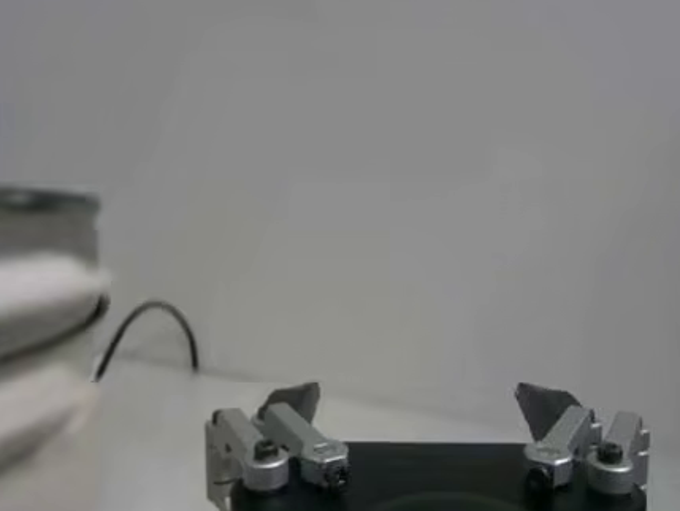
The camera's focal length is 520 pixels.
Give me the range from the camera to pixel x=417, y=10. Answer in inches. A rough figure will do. Pixel x=417, y=10 is at a depth of 20 in.
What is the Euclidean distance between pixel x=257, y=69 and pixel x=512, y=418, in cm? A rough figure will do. Going straight from pixel x=257, y=69 to pixel x=512, y=418 covers 46 cm.
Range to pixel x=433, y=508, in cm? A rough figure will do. From where the picture was taken, pixel x=433, y=508 is about 13 cm away.
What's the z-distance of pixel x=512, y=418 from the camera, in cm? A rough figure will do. The range from the camera to pixel x=512, y=418 is 53 cm.
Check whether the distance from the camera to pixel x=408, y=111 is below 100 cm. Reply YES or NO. YES
